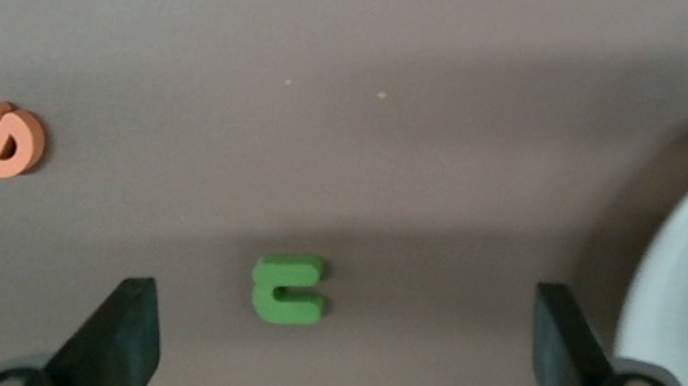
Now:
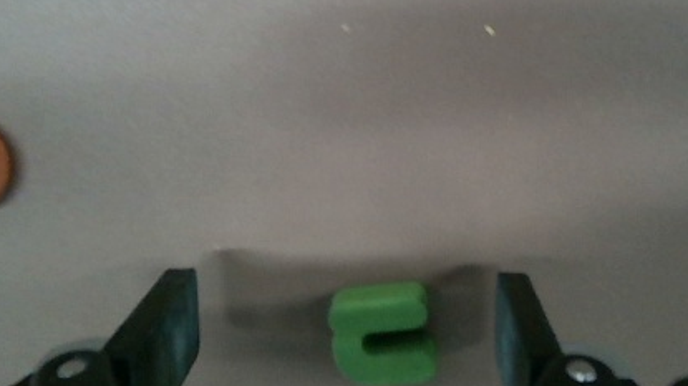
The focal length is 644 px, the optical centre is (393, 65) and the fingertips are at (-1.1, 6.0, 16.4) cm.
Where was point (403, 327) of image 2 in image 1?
[301, 284]
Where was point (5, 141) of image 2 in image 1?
[44, 128]
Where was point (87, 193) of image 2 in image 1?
[97, 170]
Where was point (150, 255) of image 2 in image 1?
[134, 220]
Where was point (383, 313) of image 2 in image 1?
[290, 274]
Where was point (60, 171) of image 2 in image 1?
[80, 153]
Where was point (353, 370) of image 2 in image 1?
[264, 310]
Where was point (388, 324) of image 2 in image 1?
[292, 281]
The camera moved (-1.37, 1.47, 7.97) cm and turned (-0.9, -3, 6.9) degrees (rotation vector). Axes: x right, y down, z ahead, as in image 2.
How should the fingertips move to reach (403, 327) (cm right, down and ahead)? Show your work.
Match in image 1: (301, 284)
Lens distortion: small
Corrected for the turn = (301, 284) rotated by (0.9, 3, -6.9) degrees = (362, 279)
Parallax in y = 279 - 327 = -48 px
Pixels from centre = 279 - 65 = 214 px
Depth = (focal length * move down - pixels from centre * move ahead) / parallax = (644 * 1.47 - 214 * 7.97) / (-48) = (946.68 - 1705.58) / (-48) = -758.9 / (-48) = 15.8 cm
Right of the camera = (x - centre x) * depth / focal length = (403 - 393) * 15.8 / 644 = 0.2 cm
Down from the camera = (y - centre y) * depth / focal length = (327 - 65) * 15.8 / 644 = 6.4 cm
From the fingertips = (right, down, depth) - fingertips = (0.2, 6.4, 15.8) - (-1.1, 6.0, 16.4) = (1.3, 0.4, -0.6) cm
Would the fingertips close on that exact spot? yes
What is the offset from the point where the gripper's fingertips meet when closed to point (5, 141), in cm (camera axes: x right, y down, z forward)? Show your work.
Match in image 1: (44, 128)
Lens distortion: small
Corrected for the turn = (44, 128) rotated by (0.9, 3, -6.9) degrees = (96, 155)
Parallax in x = 96 - 5 = 91 px
Pixels from centre = 96 - 393 = -297 px
Depth = (focal length * move right - pixels from centre * move ahead) / parallax = (644 * (-1.37) - (-297) * 7.97) / 91 = (-882.28 - (-2367.09)) / 91 = 1484.81 / 91 = 16.3 cm
Right of the camera = (x - centre x) * depth / focal length = (5 - 393) * 16.3 / 644 = -9.8 cm
Down from the camera = (y - centre y) * depth / focal length = (141 - 65) * 16.3 / 644 = 1.9 cm
From the fingertips = (right, down, depth) - fingertips = (-9.8, 1.9, 16.3) - (-1.1, 6.0, 16.4) = (-8.7, -4.1, -0.1) cm
Would the fingertips close on that exact spot? no
